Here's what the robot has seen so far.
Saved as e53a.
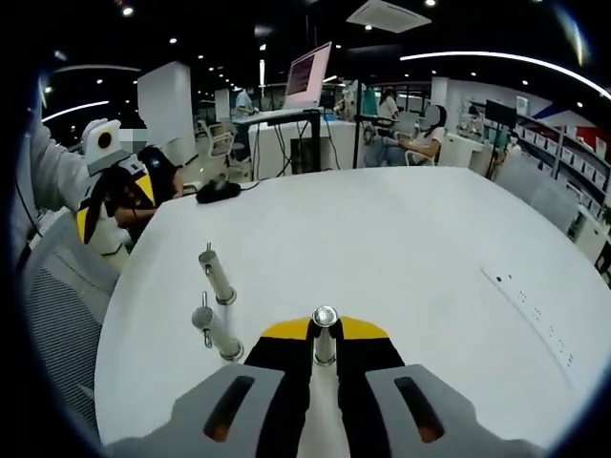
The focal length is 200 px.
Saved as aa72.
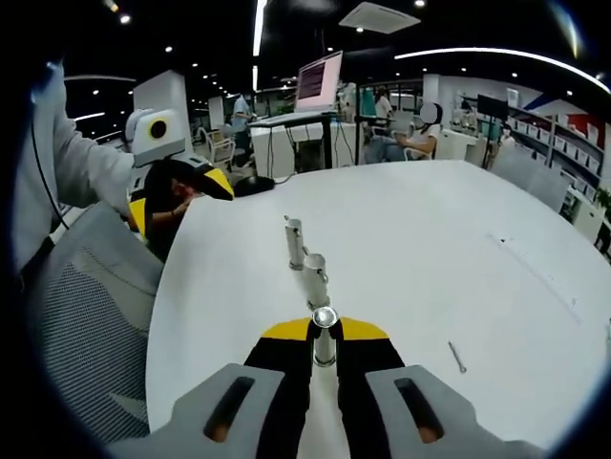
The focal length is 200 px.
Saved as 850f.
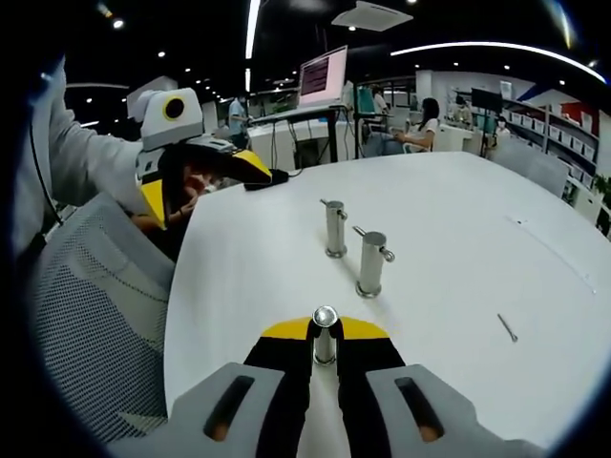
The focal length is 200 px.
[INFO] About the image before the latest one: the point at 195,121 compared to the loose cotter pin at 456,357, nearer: the loose cotter pin at 456,357
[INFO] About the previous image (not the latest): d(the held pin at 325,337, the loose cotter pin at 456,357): 5.8 inches
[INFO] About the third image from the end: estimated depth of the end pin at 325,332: 4.0 inches
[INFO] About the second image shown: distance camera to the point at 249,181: 18.4 inches
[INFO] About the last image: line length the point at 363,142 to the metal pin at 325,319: 84.0 inches
